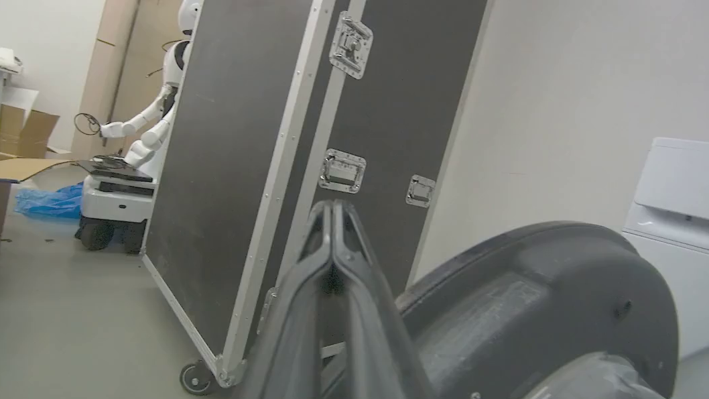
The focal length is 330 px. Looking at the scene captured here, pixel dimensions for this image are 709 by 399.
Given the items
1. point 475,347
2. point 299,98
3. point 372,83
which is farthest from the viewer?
point 372,83

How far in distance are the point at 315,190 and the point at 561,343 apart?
0.625 meters

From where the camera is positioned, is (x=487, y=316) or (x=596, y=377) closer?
(x=487, y=316)

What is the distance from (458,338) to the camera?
170mm

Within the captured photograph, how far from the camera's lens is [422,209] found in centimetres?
110.9

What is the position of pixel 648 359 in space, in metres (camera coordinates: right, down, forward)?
(0.248, 0.135, 0.279)

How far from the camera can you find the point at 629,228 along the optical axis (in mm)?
440

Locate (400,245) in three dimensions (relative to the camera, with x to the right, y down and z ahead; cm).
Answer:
(14.6, 14.8, 107.8)

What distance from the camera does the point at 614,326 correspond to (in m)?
0.231

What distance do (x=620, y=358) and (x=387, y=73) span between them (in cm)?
75.3

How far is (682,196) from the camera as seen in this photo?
402 mm

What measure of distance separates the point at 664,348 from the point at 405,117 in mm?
744

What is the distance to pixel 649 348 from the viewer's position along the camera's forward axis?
27.4 centimetres

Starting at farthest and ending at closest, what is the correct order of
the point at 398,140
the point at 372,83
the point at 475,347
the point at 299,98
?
the point at 398,140
the point at 372,83
the point at 299,98
the point at 475,347

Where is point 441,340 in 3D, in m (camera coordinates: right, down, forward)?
(0.044, 0.072, 0.171)

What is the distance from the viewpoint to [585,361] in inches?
8.38

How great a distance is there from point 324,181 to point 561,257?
0.622m

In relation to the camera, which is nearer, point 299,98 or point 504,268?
point 504,268

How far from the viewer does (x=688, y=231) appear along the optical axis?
393 mm

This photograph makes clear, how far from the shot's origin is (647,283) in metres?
0.246

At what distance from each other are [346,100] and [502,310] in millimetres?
669
